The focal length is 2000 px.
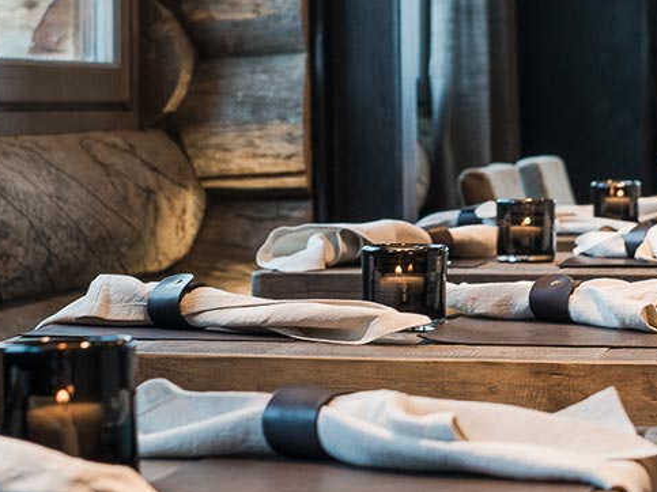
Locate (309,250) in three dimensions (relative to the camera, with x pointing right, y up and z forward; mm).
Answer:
(-24, -6, 2637)

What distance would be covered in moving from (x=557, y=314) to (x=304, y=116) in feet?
9.44

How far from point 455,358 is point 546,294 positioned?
0.32 meters

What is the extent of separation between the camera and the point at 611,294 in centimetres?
212

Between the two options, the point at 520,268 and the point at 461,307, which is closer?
the point at 461,307

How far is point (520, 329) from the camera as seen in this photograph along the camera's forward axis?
2098 mm

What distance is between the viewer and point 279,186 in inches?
199

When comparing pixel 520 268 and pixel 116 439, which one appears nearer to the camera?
pixel 116 439

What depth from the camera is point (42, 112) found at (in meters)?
4.45

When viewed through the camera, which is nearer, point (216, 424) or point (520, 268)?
point (216, 424)

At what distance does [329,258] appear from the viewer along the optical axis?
262 centimetres

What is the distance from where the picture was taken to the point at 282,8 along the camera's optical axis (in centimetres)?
496

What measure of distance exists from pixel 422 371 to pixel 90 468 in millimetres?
787

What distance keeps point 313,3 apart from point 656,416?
10.9ft

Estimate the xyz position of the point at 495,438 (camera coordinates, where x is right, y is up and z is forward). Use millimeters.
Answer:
(103, -118, 1225)

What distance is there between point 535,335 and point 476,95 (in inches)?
204

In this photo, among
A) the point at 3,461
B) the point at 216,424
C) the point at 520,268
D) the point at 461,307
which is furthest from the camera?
the point at 520,268

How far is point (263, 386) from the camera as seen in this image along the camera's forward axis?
1.87 metres

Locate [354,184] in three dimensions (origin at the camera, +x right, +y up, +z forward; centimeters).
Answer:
(7, 16, 516)

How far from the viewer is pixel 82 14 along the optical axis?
473 centimetres

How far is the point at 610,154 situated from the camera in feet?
25.8

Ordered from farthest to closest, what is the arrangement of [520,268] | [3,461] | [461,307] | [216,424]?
[520,268]
[461,307]
[216,424]
[3,461]

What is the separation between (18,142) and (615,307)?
7.42 feet
